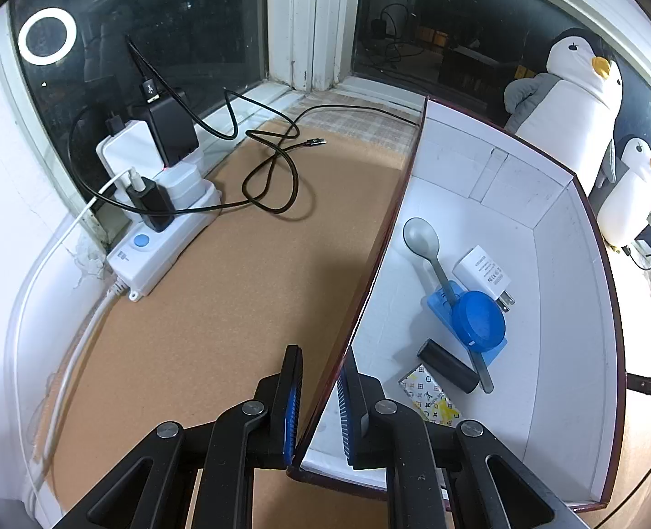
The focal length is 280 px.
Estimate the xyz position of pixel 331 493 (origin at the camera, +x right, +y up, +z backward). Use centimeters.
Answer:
(0.5, -14.9, -13.9)

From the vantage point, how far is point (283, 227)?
25.5 centimetres

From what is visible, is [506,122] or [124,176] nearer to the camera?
[124,176]

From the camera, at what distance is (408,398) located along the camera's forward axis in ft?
0.580

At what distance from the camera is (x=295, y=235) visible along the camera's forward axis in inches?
9.86

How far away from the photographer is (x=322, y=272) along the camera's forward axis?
0.759ft

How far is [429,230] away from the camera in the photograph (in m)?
0.249

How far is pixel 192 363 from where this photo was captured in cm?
18.1

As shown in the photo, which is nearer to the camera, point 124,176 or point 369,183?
point 124,176

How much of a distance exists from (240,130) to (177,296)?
246 millimetres

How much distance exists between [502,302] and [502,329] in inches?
1.24

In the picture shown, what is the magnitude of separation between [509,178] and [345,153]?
0.198 metres

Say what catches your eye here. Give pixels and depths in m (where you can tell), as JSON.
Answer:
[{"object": "blue round lid", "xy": [478, 320], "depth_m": 0.186}, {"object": "white charger", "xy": [483, 270], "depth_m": 0.215}, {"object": "patterned card", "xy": [430, 398], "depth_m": 0.168}, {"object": "black cable", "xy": [275, 161]}, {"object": "white power strip", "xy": [157, 243], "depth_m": 0.205}, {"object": "grey spoon", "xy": [426, 247], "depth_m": 0.243}]

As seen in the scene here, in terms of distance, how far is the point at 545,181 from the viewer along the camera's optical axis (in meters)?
0.231

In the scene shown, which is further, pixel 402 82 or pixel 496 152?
pixel 402 82

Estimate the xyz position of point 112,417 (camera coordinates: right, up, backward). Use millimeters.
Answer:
(-165, -115, -147)

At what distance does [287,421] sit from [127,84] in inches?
10.20

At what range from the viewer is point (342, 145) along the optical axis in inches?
13.30
